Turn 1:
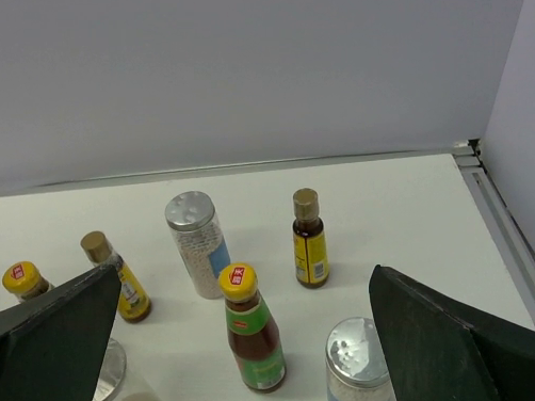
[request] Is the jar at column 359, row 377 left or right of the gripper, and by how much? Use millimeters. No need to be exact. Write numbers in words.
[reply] right ninety-three millimetres
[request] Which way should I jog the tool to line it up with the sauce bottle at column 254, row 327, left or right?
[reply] right
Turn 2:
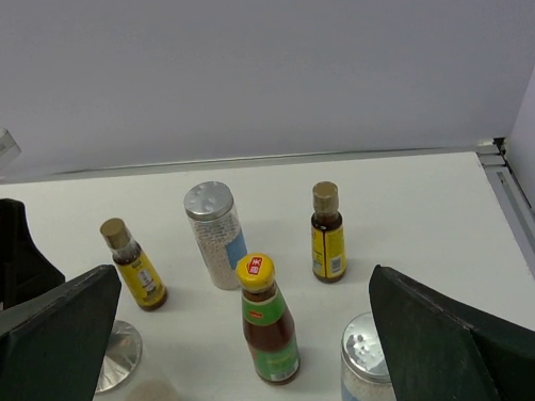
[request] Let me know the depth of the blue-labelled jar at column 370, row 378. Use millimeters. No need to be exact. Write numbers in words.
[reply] three hundred thirty millimetres
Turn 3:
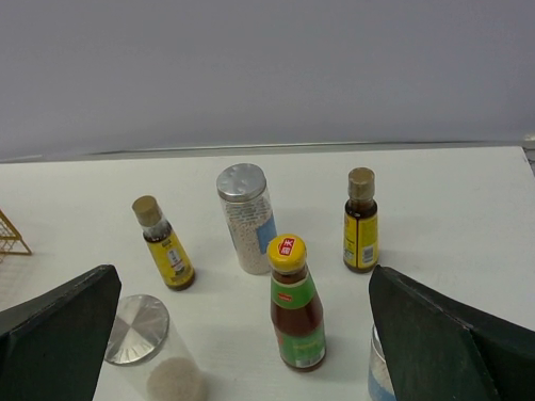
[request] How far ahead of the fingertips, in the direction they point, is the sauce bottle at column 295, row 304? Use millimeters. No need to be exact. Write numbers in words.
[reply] one hundred six millimetres
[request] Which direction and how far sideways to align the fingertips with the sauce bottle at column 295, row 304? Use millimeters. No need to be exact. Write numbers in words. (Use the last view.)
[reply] right forty-eight millimetres
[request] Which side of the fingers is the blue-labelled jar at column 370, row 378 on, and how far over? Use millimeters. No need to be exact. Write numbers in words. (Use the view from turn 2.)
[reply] right one hundred one millimetres
